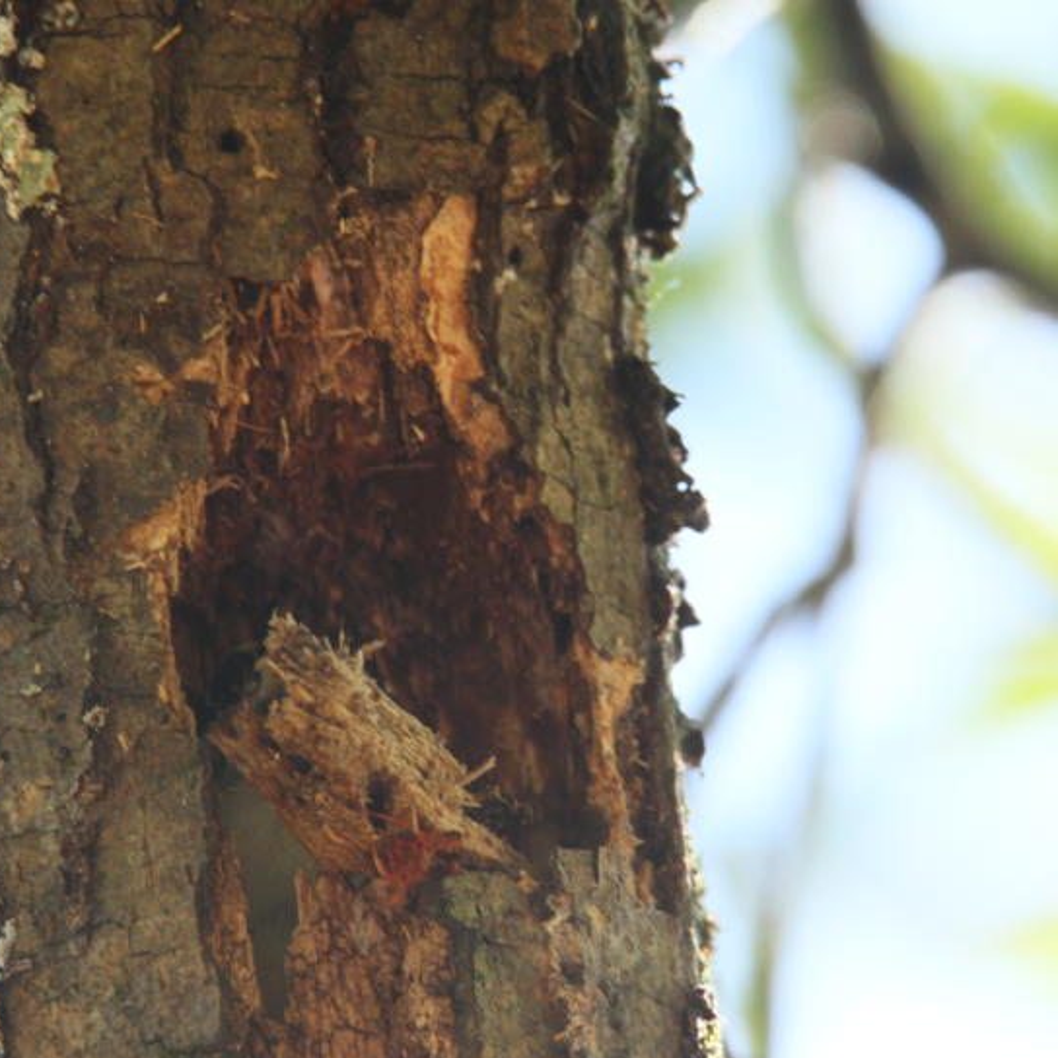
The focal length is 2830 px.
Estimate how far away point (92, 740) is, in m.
0.491
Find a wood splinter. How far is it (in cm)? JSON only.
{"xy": [356, 767], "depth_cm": 50.5}
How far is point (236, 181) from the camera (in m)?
0.513
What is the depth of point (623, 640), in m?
0.531
